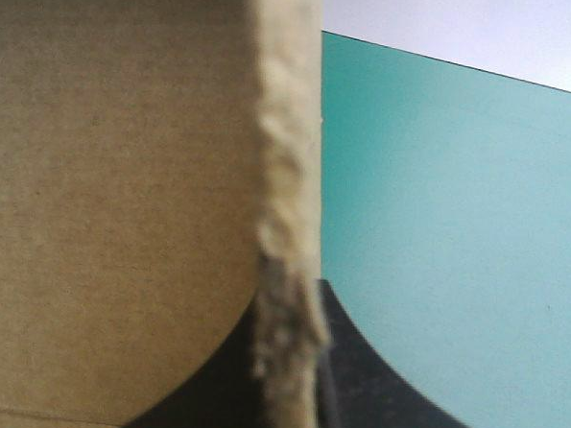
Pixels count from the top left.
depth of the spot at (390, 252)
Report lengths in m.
0.407
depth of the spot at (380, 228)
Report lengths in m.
0.418
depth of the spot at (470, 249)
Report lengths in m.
0.397
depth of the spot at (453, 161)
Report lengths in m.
0.436
